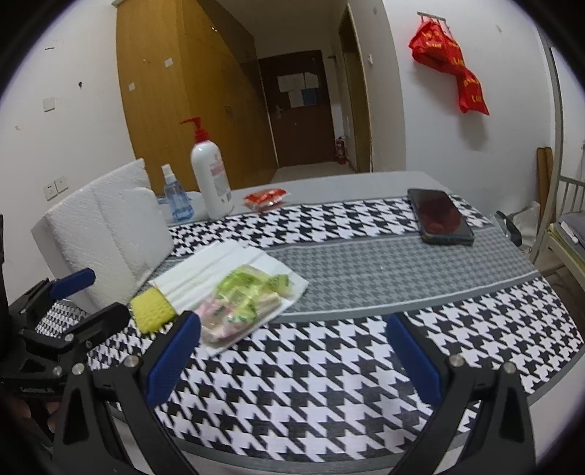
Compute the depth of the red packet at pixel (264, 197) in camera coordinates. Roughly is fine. 0.39m.
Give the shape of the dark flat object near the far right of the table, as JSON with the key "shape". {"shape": "rectangular"}
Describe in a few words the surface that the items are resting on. A table with a black-and-white patterned covering
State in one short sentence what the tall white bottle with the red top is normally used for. It is used to hold a liquid and dispense it by pressing the pump.
